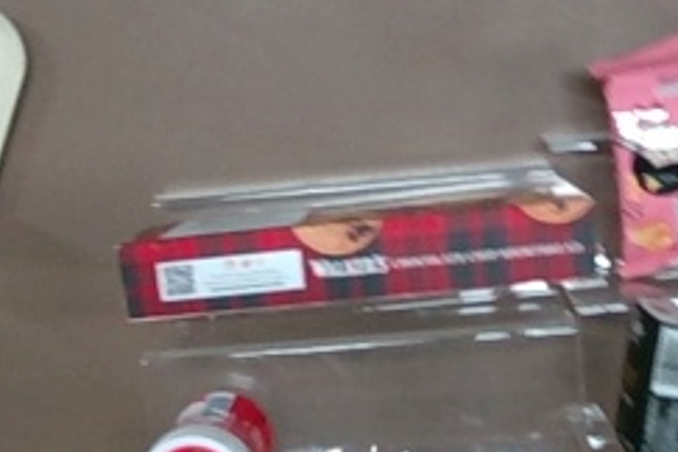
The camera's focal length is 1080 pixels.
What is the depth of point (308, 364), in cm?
63.9
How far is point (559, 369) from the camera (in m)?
0.629
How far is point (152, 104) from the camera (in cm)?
64.7
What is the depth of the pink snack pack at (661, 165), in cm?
57.7
